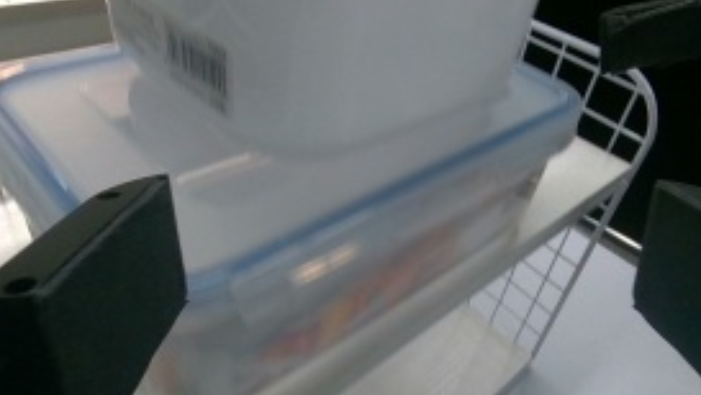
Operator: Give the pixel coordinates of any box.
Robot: column 317, row 260
